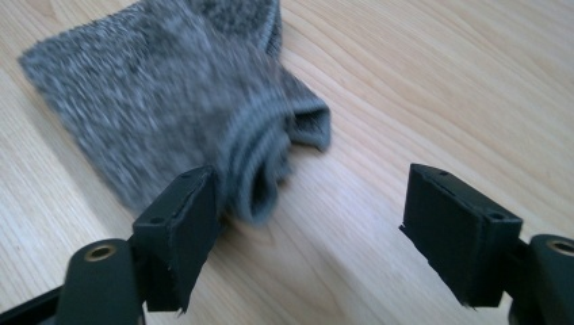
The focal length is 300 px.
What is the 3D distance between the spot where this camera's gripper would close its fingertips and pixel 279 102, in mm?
37

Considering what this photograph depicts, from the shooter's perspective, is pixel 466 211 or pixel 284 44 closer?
pixel 466 211

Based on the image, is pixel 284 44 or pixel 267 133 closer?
pixel 267 133

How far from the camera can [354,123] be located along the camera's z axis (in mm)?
169

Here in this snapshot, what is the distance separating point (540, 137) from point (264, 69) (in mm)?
175

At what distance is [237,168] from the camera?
4.08 inches

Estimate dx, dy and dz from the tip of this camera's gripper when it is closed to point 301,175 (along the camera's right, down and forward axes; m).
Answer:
(-0.001, 0.000, 0.036)

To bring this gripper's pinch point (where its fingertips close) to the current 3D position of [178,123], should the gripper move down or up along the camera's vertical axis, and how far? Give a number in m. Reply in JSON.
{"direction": "up", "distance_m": 0.023}

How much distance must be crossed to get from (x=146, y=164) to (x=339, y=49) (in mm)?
143

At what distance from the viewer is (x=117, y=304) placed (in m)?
0.05

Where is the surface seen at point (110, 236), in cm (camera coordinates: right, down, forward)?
(-7.4, 3.1, 12.3)

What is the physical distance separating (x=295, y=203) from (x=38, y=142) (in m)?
0.13

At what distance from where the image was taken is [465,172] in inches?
6.32

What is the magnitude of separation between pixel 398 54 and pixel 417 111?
0.163 ft

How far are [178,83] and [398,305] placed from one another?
0.450ft

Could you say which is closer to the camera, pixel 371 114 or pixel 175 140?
pixel 175 140

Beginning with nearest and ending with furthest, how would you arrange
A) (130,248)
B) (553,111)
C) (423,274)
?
(130,248)
(423,274)
(553,111)

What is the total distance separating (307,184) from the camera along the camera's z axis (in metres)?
0.15

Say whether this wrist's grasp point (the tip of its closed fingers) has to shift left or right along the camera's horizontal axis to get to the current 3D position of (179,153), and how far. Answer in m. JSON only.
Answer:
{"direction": "left", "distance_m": 0.050}

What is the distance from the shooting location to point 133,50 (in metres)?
0.14

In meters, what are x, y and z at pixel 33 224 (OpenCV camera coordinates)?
(-0.106, 0.026, 0.122)

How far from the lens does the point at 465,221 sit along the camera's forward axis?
0.07 meters

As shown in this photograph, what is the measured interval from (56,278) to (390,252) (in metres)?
0.14

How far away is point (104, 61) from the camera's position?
5.64 inches

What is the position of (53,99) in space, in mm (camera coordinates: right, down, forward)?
(-109, -29, 136)

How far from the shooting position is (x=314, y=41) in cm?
20.0

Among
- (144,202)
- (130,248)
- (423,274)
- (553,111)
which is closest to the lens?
(130,248)
